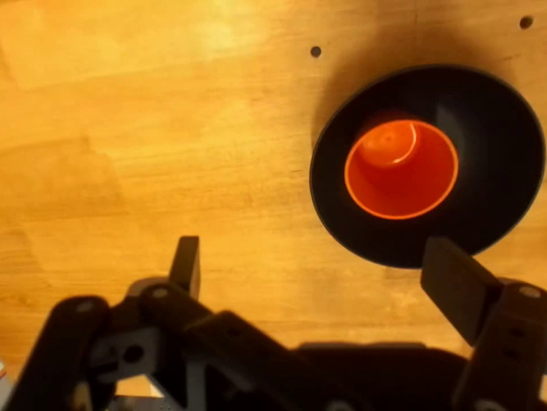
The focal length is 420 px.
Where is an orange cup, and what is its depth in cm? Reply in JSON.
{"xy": [402, 182], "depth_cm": 38.2}
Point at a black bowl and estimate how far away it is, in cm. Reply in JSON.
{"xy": [502, 149], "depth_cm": 34.6}
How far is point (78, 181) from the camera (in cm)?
48.5
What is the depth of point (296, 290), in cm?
49.0
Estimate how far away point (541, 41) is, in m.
0.332
